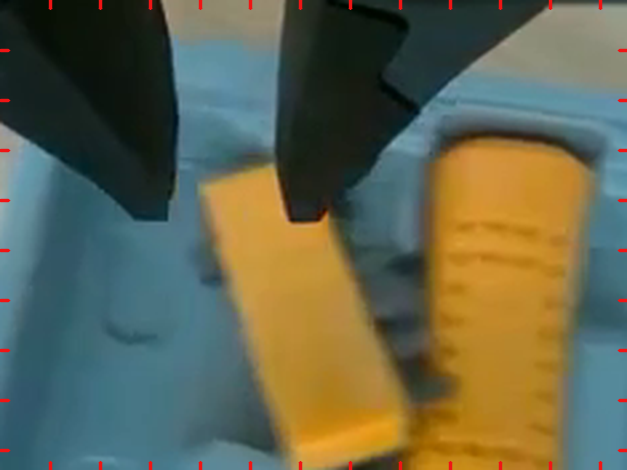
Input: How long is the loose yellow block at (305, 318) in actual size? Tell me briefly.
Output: around 0.049 m
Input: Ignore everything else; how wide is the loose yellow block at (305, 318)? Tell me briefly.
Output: That'd be about 0.019 m.
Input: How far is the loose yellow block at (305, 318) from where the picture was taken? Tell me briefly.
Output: Around 0.127 m.
